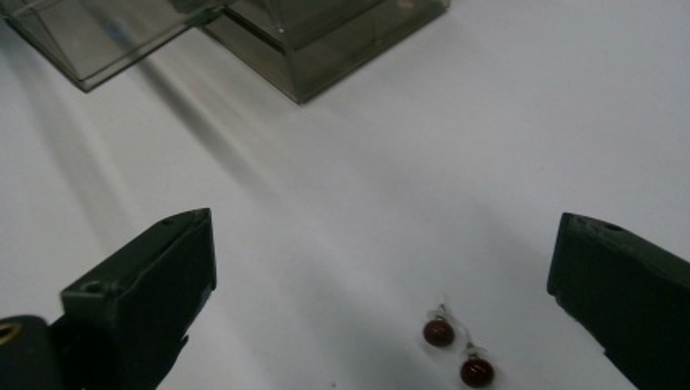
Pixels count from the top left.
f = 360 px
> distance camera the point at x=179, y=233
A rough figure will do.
3 in
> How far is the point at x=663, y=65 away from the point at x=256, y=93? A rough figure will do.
9 in
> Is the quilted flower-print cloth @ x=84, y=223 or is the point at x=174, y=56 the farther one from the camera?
Can't see any quilted flower-print cloth
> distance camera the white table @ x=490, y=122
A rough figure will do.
7 in
